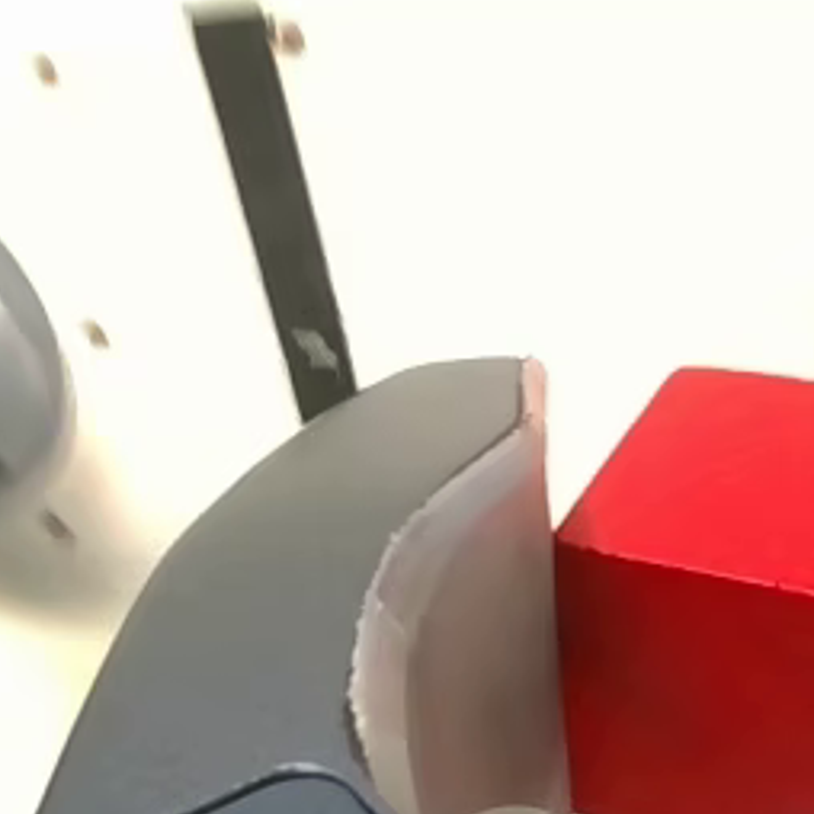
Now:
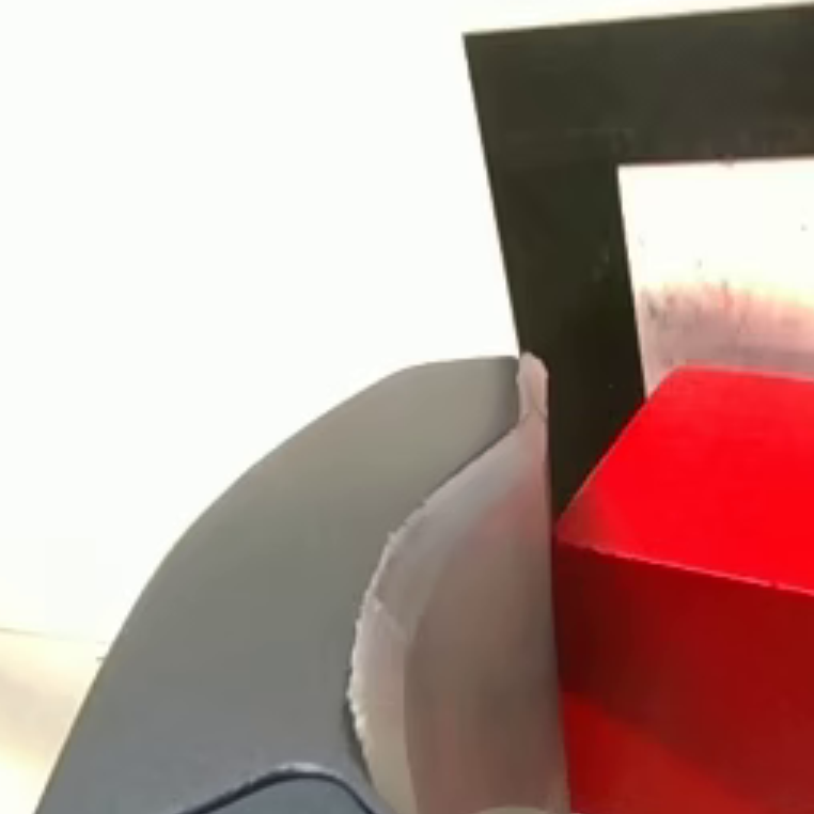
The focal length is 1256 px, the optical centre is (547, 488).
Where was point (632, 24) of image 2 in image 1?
out of view
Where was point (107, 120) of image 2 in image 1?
out of view
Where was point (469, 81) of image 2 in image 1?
out of view
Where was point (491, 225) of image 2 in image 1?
out of view
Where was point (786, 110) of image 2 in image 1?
out of view
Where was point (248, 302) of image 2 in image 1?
out of view
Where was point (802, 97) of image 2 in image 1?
out of view
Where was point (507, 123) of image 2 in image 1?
out of view
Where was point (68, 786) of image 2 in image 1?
on the gripper
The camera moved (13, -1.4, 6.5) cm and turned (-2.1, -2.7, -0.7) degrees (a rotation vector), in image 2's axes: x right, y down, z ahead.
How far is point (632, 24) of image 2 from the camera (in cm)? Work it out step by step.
Same point in image 1: out of view, so can't triangulate
Estimated depth ≈ 15.0 cm
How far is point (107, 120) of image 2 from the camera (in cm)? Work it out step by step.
Same point in image 1: out of view, so can't triangulate
Estimated depth ≈ 18.1 cm
